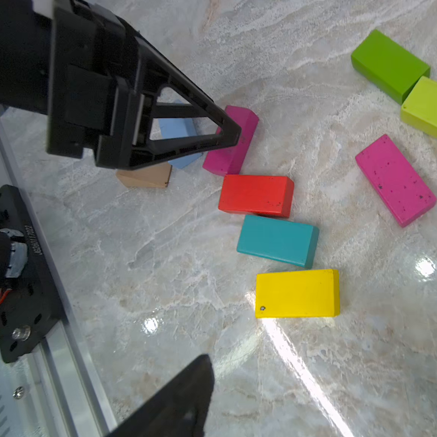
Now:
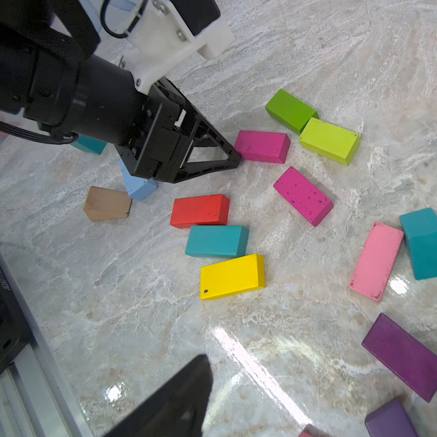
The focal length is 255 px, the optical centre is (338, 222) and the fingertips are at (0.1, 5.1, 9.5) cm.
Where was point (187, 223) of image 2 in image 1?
[240, 210]
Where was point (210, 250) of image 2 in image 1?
[270, 253]
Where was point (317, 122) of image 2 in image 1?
[430, 84]
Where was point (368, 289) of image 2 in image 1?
out of view
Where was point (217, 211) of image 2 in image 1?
[280, 200]
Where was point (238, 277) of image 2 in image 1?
[308, 299]
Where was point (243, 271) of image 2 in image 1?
[314, 292]
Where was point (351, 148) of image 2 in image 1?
out of view
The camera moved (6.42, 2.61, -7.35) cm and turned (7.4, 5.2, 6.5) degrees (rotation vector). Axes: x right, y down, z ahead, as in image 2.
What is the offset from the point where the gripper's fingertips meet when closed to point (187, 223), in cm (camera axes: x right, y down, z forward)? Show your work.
Same point in image 1: (240, 210)
Lens distortion: small
With the camera's turn undone = (240, 210) rotated by (-7.4, -5.2, -6.5) degrees = (213, 256)
Parallax in y = 256 - 223 = 33 px
Pixels from centre = 256 - 222 = 34 px
Depth = (focal length * move down - pixels from centre * move ahead) / parallax = (255 * 2.61 - 34 * (-7.35)) / 33 = (665.55 - (-249.9)) / 33 = 915.45 / 33 = 27.7 cm
Right of the camera = (x - centre x) * depth / focal length = (187 - 338) * 27.7 / 255 = -16.4 cm
Down from the camera = (y - centre y) * depth / focal length = (223 - 222) * 27.7 / 255 = 0.1 cm
From the fingertips = (right, down, depth) - fingertips = (-16.4, 0.1, 27.7) - (0.1, 5.1, 9.5) = (-16.5, -5.0, 18.2) cm
Would closing now pinch that exact spot? no
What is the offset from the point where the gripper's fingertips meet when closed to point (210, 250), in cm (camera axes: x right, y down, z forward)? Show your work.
Same point in image 1: (270, 253)
Lens distortion: small
With the camera's turn undone = (270, 253) rotated by (-7.4, -5.2, -6.5) degrees = (248, 298)
Parallax in y = 298 - 250 = 48 px
Pixels from centre = 298 - 222 = 76 px
Depth = (focal length * move down - pixels from centre * move ahead) / parallax = (255 * 2.61 - 76 * (-7.35)) / 48 = (665.55 - (-558.6)) / 48 = 1224.15 / 48 = 25.5 cm
Right of the camera: about -12.8 cm
Down from the camera: about 2.6 cm
From the fingertips = (right, down, depth) - fingertips = (-12.8, 2.6, 25.5) - (0.1, 5.1, 9.5) = (-12.9, -2.5, 16.0) cm
Would closing now pinch that exact spot? no
